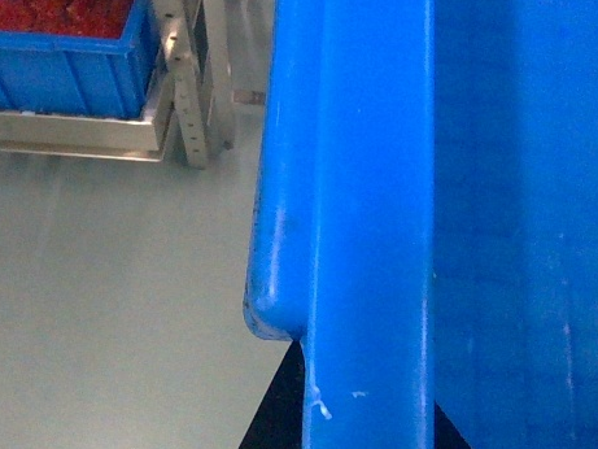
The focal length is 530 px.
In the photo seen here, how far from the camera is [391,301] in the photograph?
2.60 inches

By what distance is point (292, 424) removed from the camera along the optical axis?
68 mm

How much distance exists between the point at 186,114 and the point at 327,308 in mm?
1027

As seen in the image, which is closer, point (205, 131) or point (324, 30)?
point (324, 30)

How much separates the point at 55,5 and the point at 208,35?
30.2cm

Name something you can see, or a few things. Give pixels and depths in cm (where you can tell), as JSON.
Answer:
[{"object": "steel roller shelf", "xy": [26, 129], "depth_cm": 99.8}, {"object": "smooth grey floor", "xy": [39, 330]}]

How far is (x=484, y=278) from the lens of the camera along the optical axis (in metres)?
0.229

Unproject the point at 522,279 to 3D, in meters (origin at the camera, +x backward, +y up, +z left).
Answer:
(-0.228, -0.024, -0.097)

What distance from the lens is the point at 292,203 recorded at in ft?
0.230

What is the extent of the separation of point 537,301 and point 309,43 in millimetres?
190

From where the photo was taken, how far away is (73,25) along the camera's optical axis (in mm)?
1010

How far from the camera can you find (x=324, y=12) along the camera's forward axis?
0.074 meters

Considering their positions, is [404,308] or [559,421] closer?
[404,308]

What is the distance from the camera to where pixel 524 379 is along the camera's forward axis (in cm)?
21.4

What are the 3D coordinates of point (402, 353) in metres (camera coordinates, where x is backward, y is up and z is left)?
(-0.064, -0.016, -0.013)

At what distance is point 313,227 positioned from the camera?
69 mm

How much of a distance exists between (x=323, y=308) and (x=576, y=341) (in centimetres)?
19.5

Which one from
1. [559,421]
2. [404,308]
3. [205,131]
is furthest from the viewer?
[205,131]
